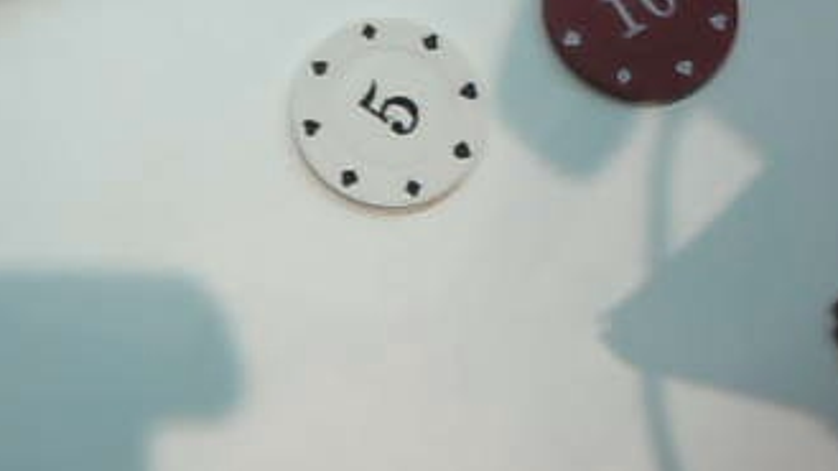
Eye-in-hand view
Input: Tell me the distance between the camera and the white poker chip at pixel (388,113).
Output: 22.8 cm.
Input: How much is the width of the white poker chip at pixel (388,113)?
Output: 3.9 cm.
